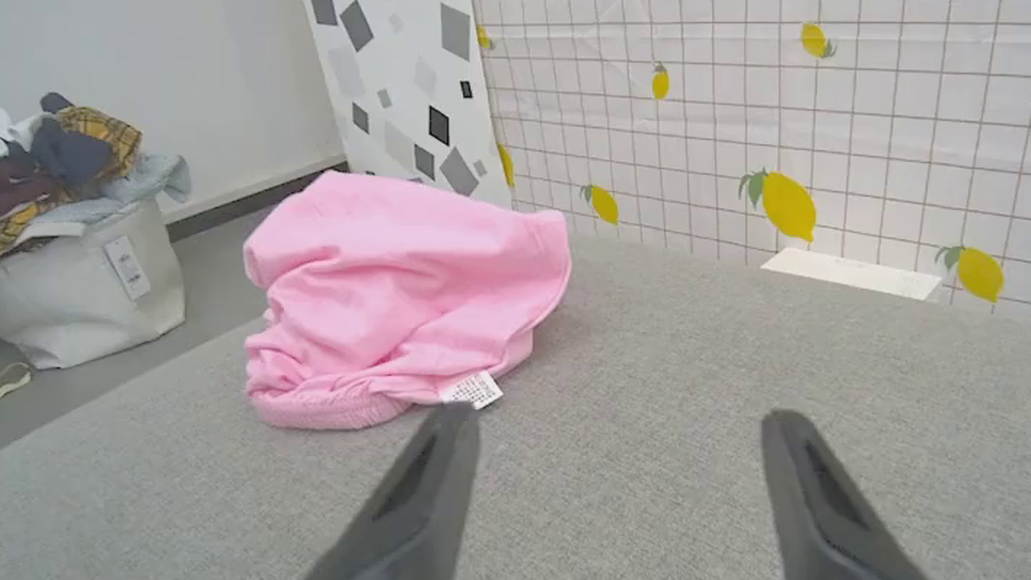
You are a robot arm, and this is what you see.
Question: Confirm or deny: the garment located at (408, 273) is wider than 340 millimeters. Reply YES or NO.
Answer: NO

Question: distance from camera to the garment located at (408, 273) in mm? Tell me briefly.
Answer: Depth: 353 millimeters.

